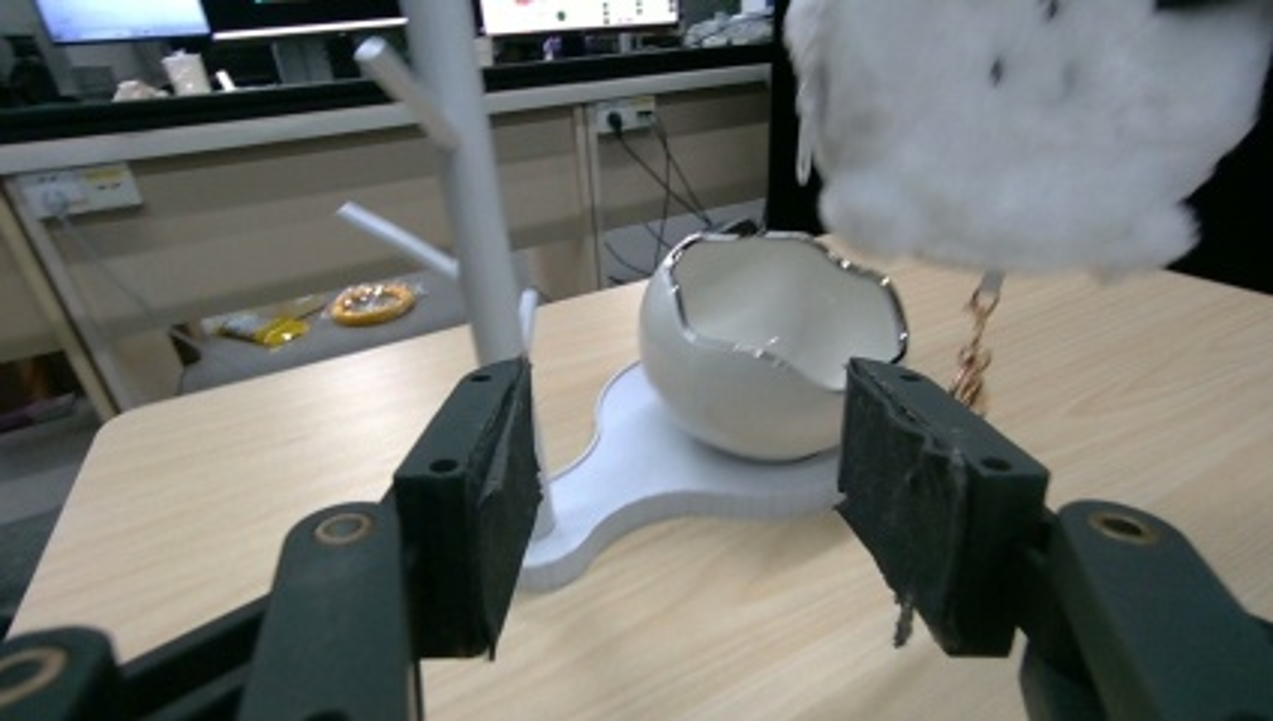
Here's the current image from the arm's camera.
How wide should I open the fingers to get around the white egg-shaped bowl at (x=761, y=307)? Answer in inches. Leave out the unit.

5.1

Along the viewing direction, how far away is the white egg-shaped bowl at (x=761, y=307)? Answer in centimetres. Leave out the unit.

37.1

